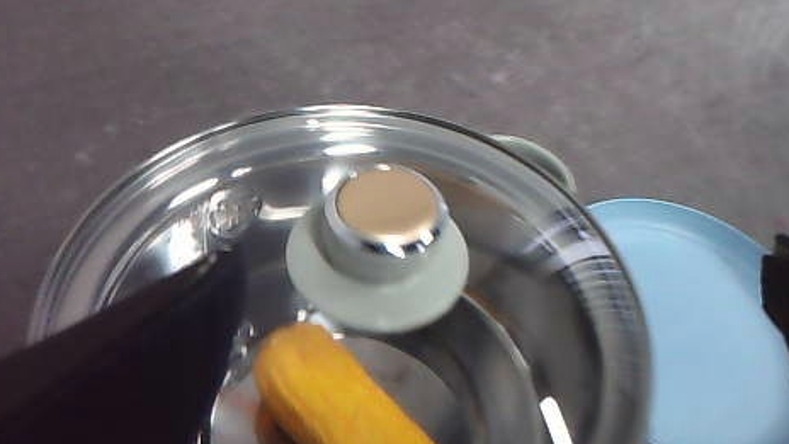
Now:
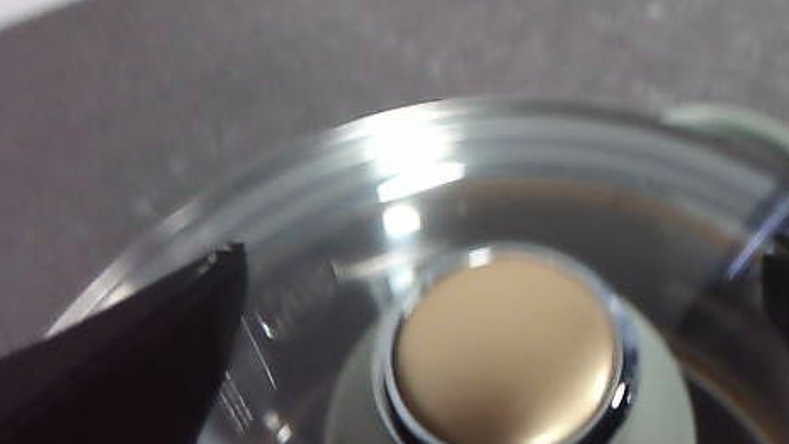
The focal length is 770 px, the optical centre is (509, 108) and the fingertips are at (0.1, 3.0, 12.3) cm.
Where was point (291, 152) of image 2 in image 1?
[263, 113]
